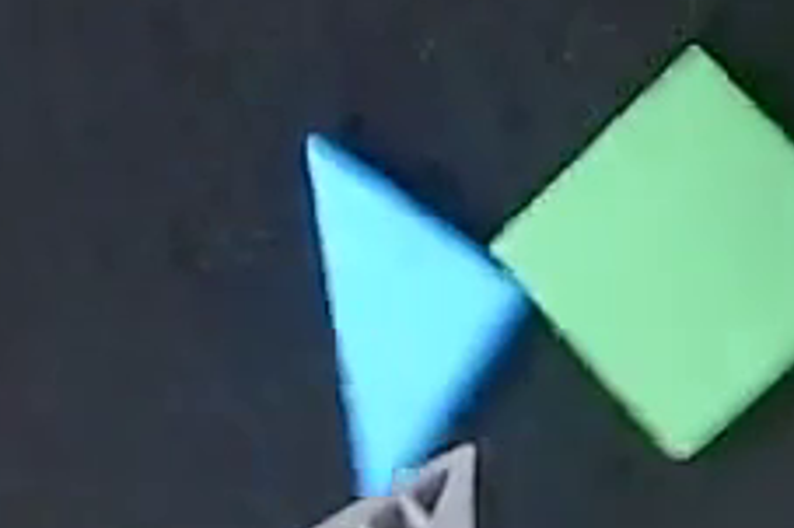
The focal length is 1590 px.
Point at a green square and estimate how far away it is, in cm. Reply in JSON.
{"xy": [694, 250], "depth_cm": 18.7}
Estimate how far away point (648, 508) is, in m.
0.199
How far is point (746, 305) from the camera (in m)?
0.186
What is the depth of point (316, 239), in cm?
20.8
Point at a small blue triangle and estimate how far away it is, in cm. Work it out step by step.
Position in the image: (400, 312)
Endpoints: (331, 316), (517, 287)
Apparent size = sqrt((517 - 331)^2 + (316 - 287)^2) = 188 px
Actual size ≈ 2.4 cm
Distance = focal length * actual size / apparent size = 1590 * 2.4 / 188 = 20.3 cm
